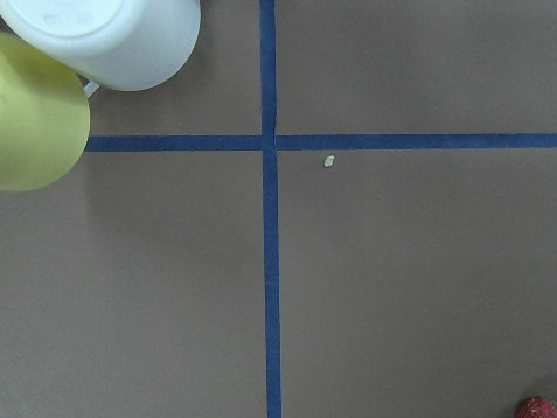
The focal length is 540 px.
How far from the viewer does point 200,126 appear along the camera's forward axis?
35.3 cm

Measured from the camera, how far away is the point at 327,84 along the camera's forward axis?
35.4cm

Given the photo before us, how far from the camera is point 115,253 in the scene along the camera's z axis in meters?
0.356

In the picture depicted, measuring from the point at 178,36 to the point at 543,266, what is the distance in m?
0.281

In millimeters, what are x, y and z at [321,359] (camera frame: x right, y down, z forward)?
(29, 102, 365)

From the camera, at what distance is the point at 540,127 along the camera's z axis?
359 millimetres

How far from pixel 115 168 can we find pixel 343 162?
14.7 centimetres

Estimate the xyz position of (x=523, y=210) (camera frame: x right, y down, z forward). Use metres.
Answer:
(0.166, 0.001, 0.363)

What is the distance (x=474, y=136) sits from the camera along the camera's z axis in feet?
1.176

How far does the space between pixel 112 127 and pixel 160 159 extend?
0.035 m

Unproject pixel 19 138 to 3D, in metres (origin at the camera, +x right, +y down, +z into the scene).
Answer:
(-0.100, -0.027, 0.216)

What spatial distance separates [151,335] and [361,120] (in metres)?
0.198

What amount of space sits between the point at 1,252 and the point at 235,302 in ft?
0.499

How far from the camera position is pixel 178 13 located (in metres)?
0.239

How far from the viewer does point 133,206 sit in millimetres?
355

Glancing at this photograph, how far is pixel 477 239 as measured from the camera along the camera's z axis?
36.3 centimetres

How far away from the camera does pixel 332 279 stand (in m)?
0.362
